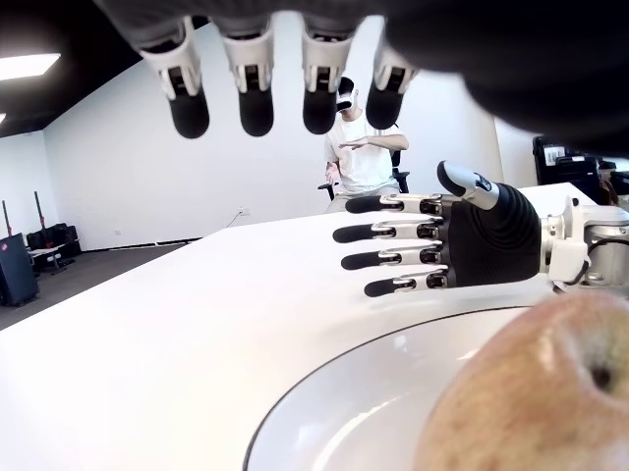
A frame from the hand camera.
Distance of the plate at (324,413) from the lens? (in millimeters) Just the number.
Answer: 166
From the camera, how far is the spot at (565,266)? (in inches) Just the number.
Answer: 8.2
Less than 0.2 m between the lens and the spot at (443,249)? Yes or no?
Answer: no
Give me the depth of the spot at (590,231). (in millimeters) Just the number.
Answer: 209
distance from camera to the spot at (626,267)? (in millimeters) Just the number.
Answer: 193
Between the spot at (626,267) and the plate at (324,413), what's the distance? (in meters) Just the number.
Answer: 0.202
